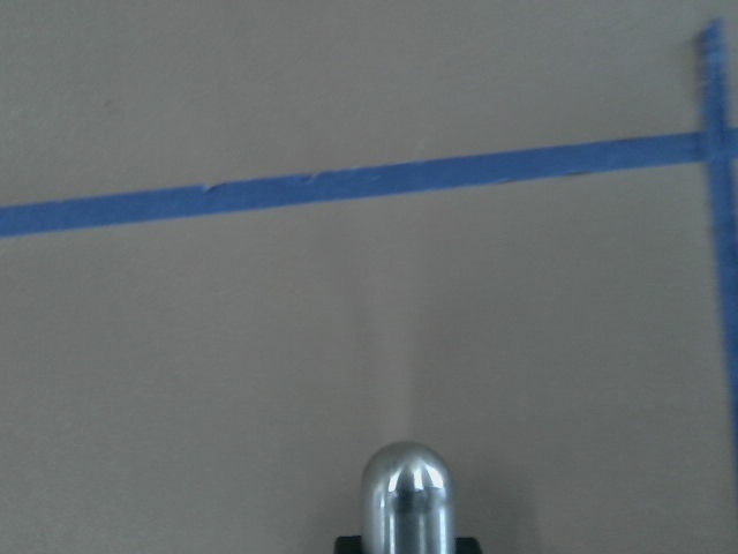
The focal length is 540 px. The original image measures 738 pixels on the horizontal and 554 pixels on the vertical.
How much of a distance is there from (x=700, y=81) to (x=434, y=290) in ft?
0.366

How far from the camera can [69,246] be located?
17.2 centimetres

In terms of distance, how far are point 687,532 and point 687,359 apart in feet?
0.185

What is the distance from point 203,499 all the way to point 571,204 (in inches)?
5.99

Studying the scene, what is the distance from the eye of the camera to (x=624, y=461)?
17.4 cm

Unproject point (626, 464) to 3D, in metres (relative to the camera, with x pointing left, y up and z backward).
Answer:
(-0.084, -0.060, -0.174)

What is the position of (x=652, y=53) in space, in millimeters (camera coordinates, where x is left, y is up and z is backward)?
(-93, 74, -176)

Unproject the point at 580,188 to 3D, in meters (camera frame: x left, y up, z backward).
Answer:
(-0.069, 0.030, -0.175)

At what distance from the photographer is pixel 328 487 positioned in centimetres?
17.2

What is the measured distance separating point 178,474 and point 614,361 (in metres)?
0.145

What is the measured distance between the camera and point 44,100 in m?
0.172

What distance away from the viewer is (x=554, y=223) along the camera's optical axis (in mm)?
175

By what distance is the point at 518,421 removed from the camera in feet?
0.570

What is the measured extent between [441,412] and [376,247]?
0.057 m

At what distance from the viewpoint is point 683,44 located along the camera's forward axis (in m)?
0.176

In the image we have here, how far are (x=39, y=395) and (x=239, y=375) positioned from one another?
6.4 centimetres

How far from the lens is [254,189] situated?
6.82 inches

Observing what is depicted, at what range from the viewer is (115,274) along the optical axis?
172 millimetres
